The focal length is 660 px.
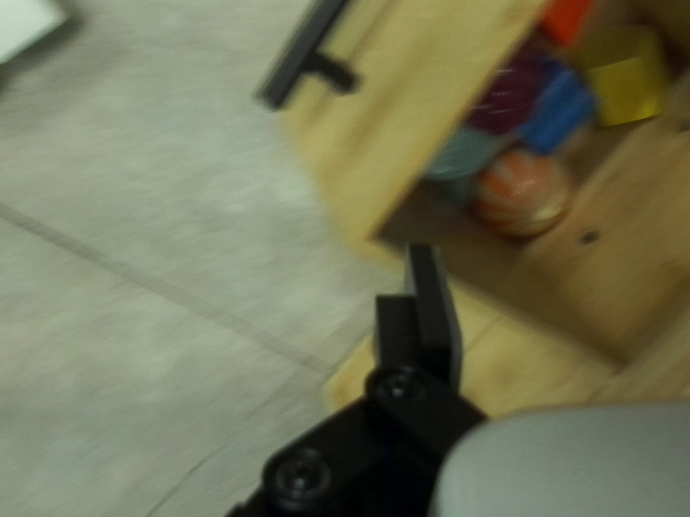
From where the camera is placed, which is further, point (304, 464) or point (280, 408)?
point (280, 408)

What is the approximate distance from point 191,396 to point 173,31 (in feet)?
0.827

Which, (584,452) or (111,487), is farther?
(111,487)

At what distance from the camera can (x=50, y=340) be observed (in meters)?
0.402

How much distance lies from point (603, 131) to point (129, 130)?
0.864ft

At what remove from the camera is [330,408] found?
19.97 inches

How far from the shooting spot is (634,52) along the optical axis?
34.6 centimetres

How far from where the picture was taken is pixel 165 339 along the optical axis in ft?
1.394

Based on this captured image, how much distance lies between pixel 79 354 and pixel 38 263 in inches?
2.87

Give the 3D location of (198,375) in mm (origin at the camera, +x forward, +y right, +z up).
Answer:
(451, -100, -80)

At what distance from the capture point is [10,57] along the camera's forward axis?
0.304 metres

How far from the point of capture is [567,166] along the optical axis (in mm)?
382

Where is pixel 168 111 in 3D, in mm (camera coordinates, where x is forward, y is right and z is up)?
(340, -91, 76)

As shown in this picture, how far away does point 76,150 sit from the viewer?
1.109 ft

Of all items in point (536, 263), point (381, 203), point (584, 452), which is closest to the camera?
point (584, 452)

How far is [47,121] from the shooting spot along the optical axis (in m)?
0.326

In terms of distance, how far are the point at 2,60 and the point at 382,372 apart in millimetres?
253

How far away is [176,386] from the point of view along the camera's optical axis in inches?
17.81

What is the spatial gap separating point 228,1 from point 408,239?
152 mm

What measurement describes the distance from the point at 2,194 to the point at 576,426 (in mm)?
336

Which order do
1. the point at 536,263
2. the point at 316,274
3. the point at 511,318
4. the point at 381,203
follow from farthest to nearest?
the point at 316,274 → the point at 536,263 → the point at 511,318 → the point at 381,203

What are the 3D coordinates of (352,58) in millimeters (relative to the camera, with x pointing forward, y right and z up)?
(276, 3, 84)

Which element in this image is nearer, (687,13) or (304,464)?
(304,464)
